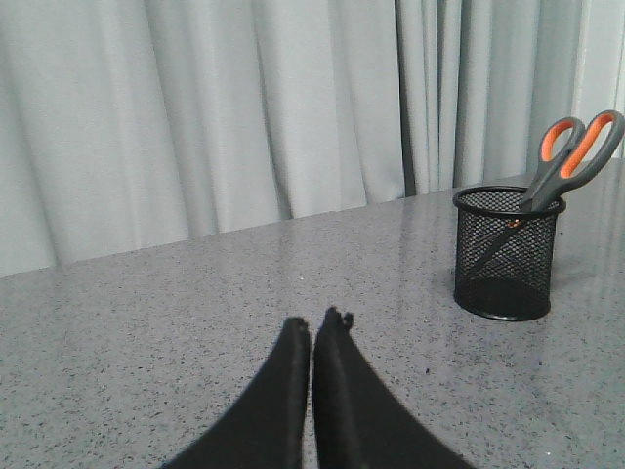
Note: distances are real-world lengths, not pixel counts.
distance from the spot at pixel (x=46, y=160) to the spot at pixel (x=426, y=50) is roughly 546 mm
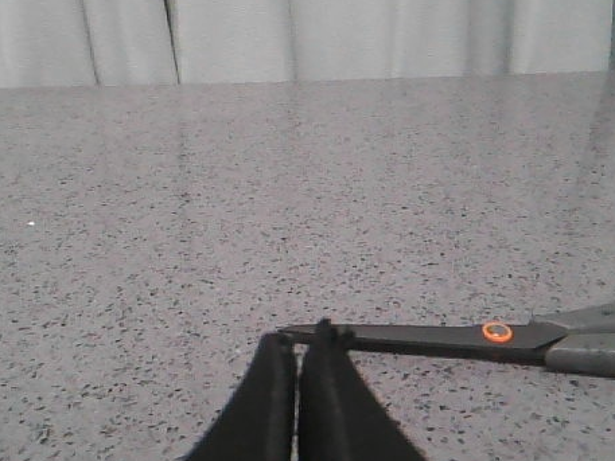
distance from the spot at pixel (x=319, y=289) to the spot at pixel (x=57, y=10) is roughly 384 mm
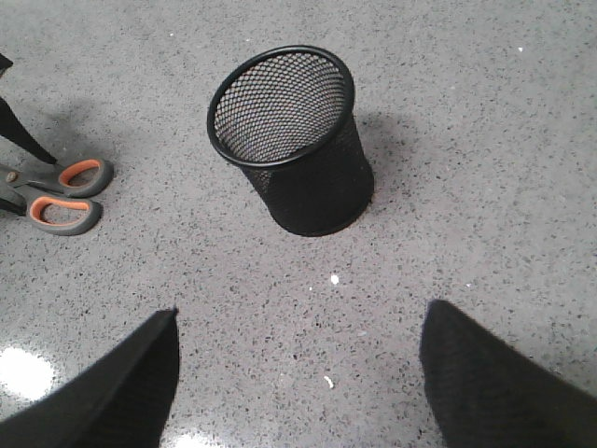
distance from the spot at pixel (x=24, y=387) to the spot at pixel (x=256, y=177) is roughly 236 mm
